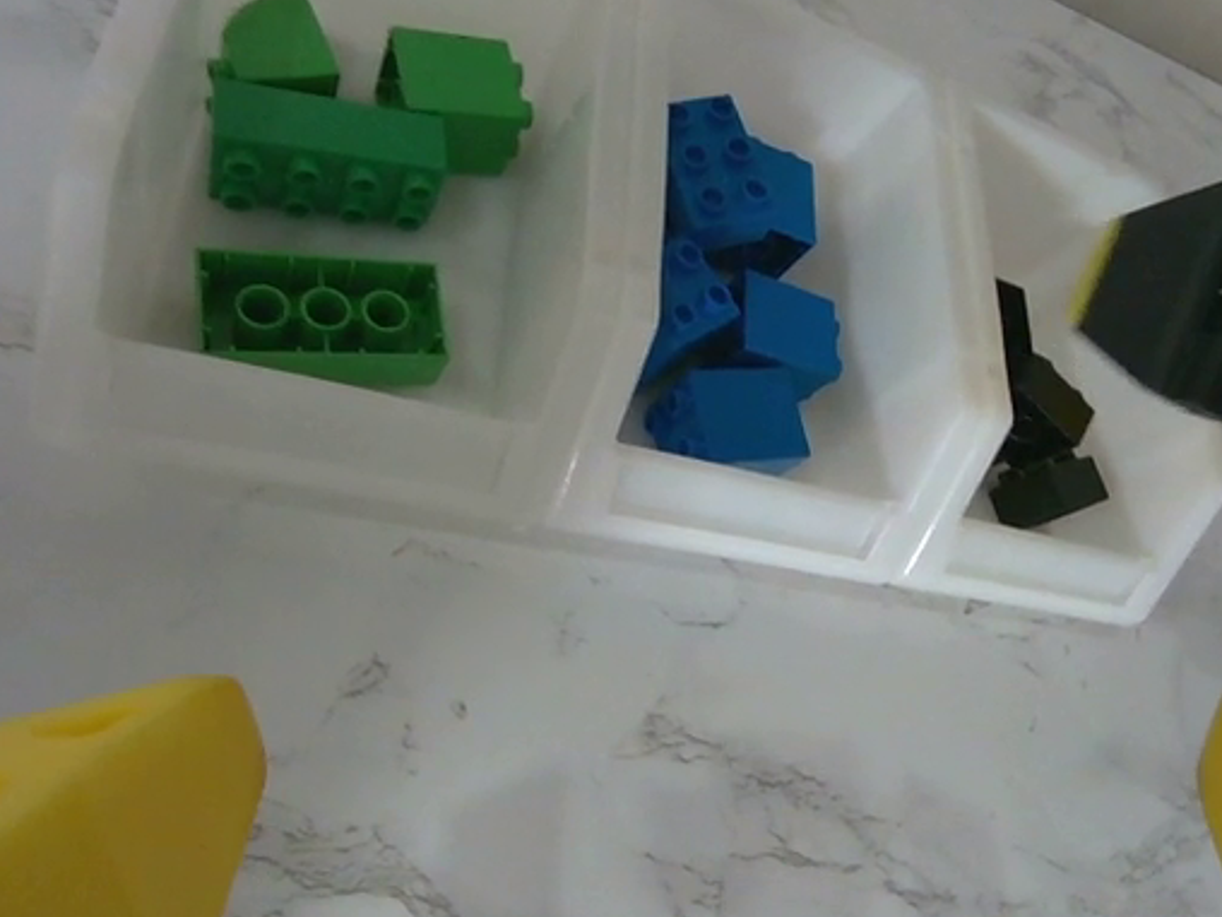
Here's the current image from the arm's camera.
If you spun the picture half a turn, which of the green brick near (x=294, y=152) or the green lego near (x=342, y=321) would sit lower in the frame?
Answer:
The green brick.
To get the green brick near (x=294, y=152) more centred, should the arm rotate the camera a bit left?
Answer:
Yes.
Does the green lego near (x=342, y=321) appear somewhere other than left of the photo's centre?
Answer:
No.
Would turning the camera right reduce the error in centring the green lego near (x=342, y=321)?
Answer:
No.
